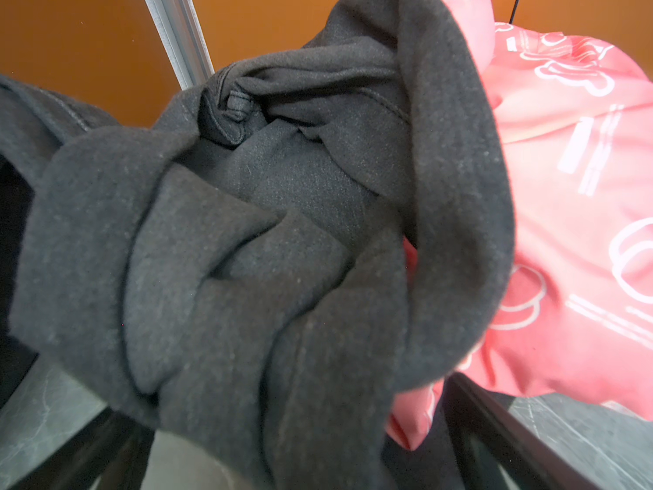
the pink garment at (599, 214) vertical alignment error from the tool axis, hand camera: 3.6 cm up
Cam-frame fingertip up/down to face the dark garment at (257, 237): up
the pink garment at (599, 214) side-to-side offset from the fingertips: 12.2 cm to the right
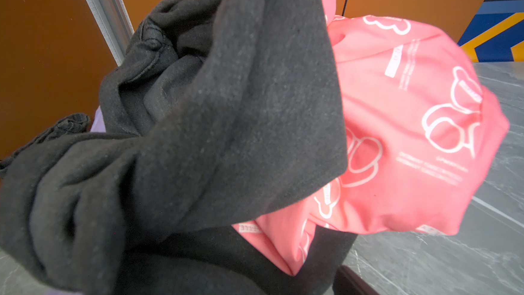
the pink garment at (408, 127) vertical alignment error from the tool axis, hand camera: 5.6 cm up
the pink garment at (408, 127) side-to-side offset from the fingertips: 9.0 cm to the right
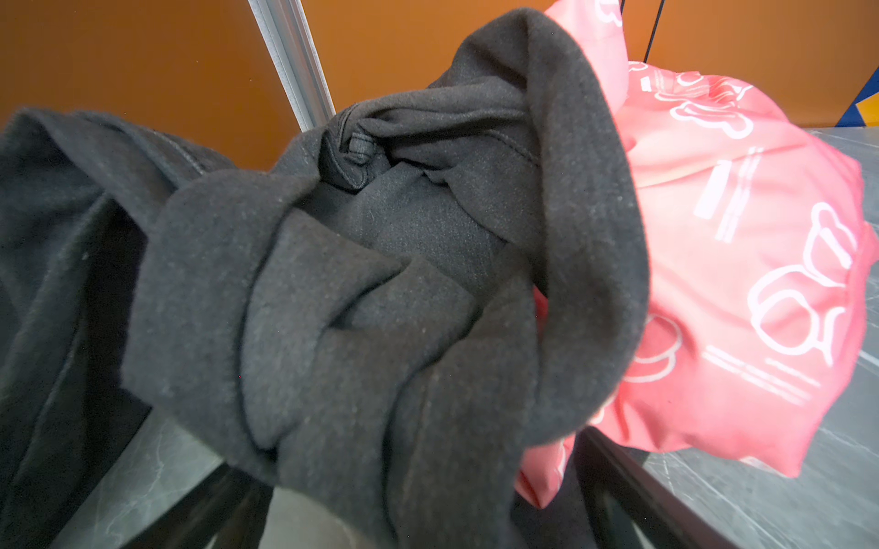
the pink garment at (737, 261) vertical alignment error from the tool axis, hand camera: 3.6 cm up
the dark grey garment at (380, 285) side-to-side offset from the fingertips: 1.4 cm to the left
